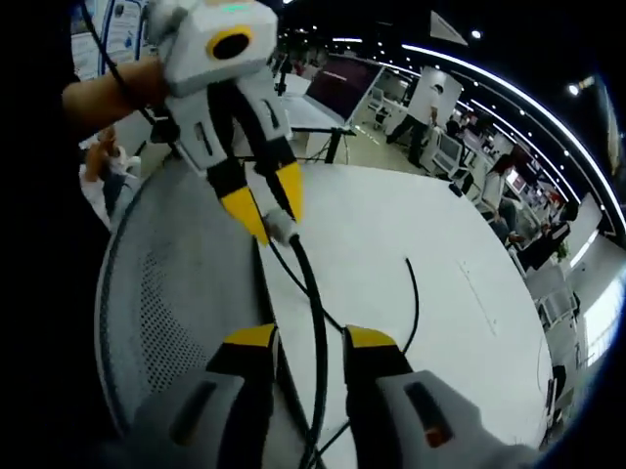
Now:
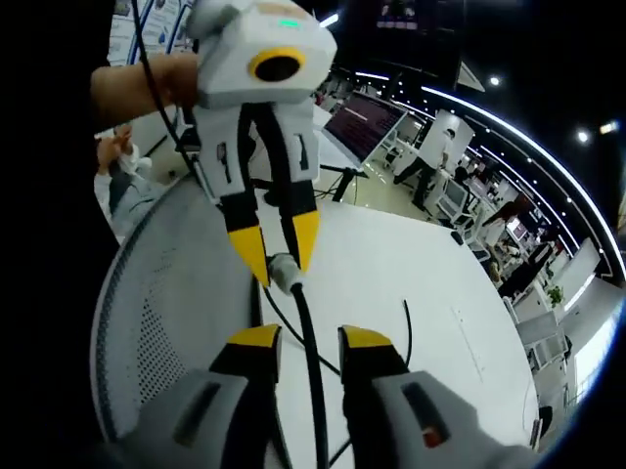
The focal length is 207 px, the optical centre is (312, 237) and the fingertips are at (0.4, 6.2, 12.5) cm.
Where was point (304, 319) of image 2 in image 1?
[306, 270]
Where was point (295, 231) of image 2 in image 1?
[282, 184]
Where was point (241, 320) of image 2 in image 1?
[246, 292]
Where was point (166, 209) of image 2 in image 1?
[153, 190]
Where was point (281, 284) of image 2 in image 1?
[279, 239]
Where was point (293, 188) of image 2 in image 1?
[270, 146]
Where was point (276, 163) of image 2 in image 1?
[249, 129]
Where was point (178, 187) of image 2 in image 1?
[162, 168]
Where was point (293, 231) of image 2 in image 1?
[280, 184]
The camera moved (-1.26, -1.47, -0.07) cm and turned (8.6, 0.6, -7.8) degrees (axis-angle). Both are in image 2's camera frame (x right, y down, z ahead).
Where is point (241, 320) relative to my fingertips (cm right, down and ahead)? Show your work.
Match in image 1: (246, 292)
Lens distortion: too large to triangulate
Estimated depth ≈ 29.3 cm
Right of the camera ≈ -11.3 cm
Down from the camera ≈ 13.2 cm
Offset = (right, down, depth) - fingertips = (-11.3, 13.2, 29.3) - (0.4, 6.2, 12.5) = (-11.7, 7.0, 16.8) cm
Would the fingertips close on that exact spot? no
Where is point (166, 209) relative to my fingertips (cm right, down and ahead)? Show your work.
Match in image 1: (153, 190)
Lens distortion: too large to triangulate
Estimated depth ≈ 14.8 cm
Right of the camera ≈ -12.8 cm
Down from the camera ≈ -2.4 cm
Offset = (right, down, depth) - fingertips = (-12.8, -2.4, 14.8) - (0.4, 6.2, 12.5) = (-13.2, -8.6, 2.3) cm
Would the fingertips close on that exact spot? no
